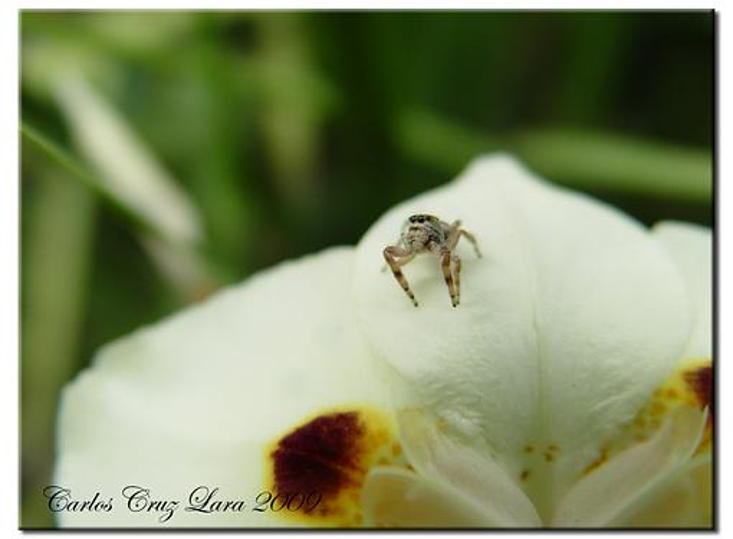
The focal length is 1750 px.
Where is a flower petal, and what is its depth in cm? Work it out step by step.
Pixel: (528, 319)
Edge pixels: (384, 216), (640, 403)
Span in pixels = √((640 - 384)² + (403 - 216)²) = 317 px
True span ≈ 1.9 cm
Depth = focal length · true span / span in pixels = 1750 · 1.9 / 317 = 10.5 cm
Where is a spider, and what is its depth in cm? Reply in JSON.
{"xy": [430, 243], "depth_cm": 10.4}
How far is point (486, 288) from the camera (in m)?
0.10
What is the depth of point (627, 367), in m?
0.10
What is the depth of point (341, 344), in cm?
10.6
